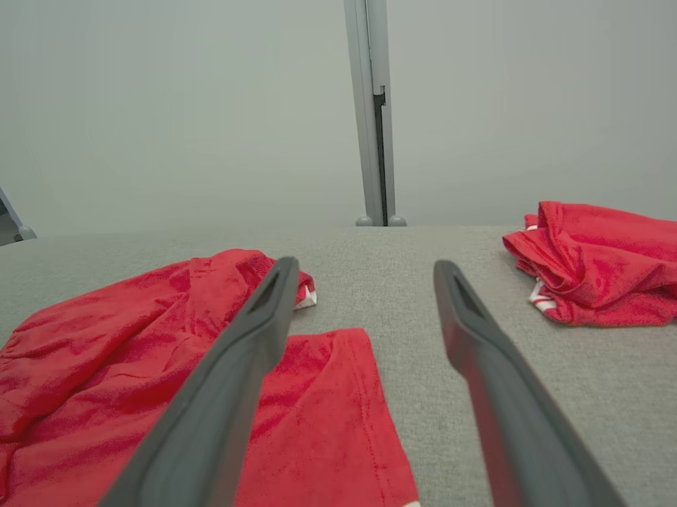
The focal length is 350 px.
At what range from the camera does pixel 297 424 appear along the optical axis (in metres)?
0.198

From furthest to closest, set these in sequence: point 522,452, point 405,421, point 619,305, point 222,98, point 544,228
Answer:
point 222,98 → point 544,228 → point 619,305 → point 405,421 → point 522,452

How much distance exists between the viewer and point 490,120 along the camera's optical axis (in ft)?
1.958

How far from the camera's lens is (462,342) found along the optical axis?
0.262ft

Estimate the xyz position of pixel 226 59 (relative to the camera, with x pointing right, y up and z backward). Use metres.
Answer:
(-0.209, 0.363, -0.656)

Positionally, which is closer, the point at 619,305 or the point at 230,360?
the point at 230,360

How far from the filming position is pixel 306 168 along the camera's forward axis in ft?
2.396

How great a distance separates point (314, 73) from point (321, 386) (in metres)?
0.588

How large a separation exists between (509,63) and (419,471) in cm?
61.8

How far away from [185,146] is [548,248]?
74.0 centimetres

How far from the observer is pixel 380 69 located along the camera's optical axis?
601 millimetres

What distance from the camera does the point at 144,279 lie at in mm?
344

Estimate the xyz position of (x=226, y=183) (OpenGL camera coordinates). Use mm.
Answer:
(-247, 157, -793)

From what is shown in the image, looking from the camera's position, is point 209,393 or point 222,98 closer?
point 209,393

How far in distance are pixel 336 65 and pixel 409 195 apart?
0.279 meters

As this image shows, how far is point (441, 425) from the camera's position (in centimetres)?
19.7

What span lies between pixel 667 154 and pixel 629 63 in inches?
7.18

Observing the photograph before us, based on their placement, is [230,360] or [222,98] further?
[222,98]

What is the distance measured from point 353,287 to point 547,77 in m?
0.517

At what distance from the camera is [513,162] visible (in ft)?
2.046

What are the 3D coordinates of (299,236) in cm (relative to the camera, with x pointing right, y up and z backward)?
(-5.0, 2.3, -45.9)

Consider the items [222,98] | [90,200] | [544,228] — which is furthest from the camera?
[90,200]

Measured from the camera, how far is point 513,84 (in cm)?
55.9
